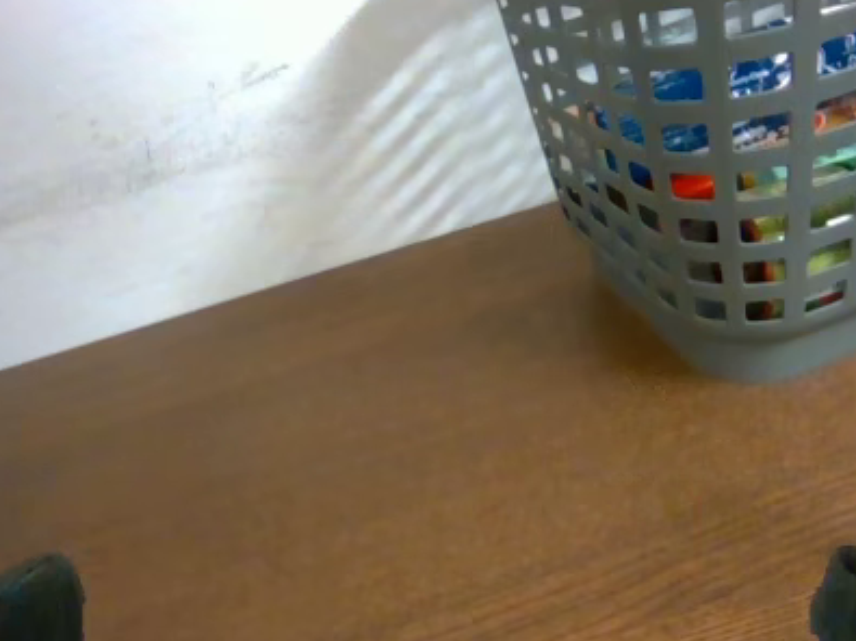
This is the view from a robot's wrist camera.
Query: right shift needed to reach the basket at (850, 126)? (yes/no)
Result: Yes
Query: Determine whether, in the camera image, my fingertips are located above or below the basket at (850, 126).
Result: Below
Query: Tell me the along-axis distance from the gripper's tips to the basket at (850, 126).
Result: 8.4 inches
